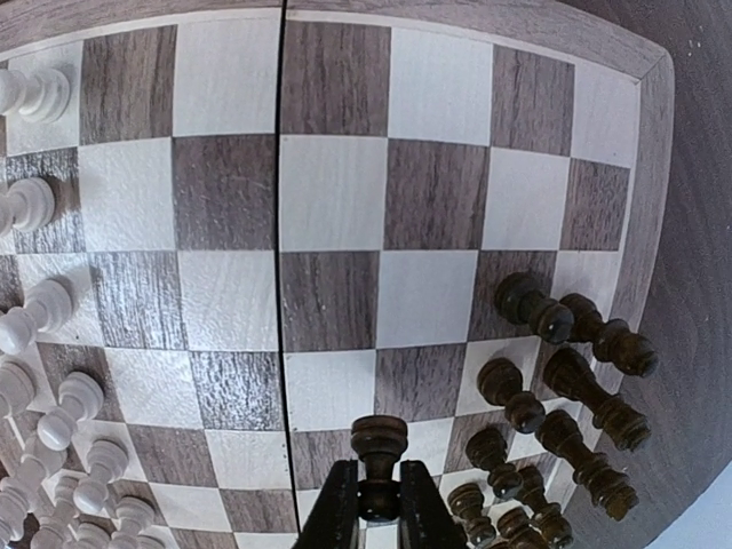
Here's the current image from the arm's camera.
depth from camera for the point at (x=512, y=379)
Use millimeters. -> 118 millimeters.
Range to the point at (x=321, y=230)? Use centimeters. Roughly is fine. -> 10 centimeters.
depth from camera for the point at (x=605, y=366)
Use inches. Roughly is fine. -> 6 inches.
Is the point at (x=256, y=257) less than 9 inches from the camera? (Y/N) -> Y.
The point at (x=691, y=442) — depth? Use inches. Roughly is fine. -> 9 inches.
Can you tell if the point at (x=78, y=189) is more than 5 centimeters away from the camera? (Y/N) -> Y.
